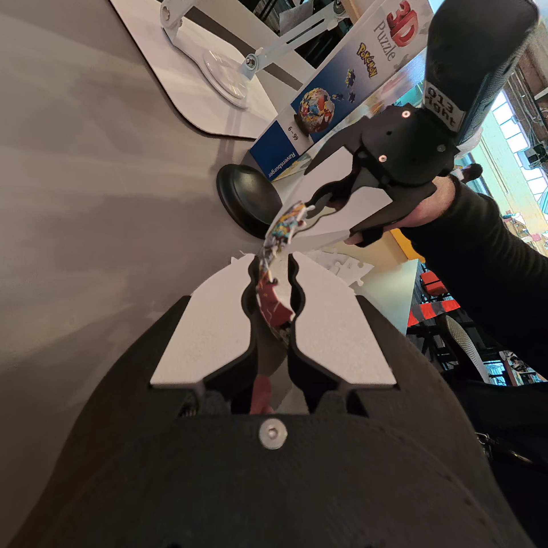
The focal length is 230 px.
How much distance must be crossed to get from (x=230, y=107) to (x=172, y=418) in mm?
339

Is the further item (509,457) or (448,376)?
(448,376)

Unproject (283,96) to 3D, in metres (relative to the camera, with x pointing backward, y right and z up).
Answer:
(-0.455, 0.020, 0.352)

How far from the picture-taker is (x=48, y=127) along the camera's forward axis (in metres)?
0.138

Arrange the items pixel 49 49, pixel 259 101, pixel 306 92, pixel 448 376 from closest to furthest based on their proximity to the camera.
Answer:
1. pixel 49 49
2. pixel 306 92
3. pixel 259 101
4. pixel 448 376

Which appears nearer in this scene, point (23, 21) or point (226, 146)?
point (23, 21)

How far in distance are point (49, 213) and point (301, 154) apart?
0.232 meters

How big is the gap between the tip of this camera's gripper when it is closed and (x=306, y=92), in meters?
0.195

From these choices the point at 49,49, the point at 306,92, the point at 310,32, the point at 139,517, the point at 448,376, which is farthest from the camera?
the point at 448,376

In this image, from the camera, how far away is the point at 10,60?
0.136m

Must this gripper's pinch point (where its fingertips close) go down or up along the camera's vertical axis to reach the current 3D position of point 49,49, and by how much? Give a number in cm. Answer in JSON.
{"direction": "up", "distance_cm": 14.2}

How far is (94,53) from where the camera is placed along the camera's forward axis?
0.590ft

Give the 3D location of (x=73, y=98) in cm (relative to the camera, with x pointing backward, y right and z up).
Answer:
(-15.5, -13.5, 11.8)

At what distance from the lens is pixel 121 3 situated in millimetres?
217

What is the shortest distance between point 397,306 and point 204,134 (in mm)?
458

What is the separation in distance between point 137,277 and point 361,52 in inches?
10.20

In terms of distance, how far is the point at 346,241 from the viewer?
226 millimetres

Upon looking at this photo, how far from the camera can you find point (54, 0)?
0.562ft

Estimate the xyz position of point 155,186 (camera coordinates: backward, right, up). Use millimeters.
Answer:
(-175, -90, 67)

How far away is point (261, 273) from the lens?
150 millimetres

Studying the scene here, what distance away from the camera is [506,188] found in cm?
469.7

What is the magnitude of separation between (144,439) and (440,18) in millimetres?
203

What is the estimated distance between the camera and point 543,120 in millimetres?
4486

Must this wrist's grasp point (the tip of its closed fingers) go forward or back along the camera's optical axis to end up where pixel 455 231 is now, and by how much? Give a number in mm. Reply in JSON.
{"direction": "forward", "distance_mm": 120}

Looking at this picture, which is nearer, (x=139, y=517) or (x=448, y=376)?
(x=139, y=517)

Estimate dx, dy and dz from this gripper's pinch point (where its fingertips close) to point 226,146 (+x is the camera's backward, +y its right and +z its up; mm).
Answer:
(-116, -53, 133)

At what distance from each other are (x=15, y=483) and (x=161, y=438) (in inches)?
3.66
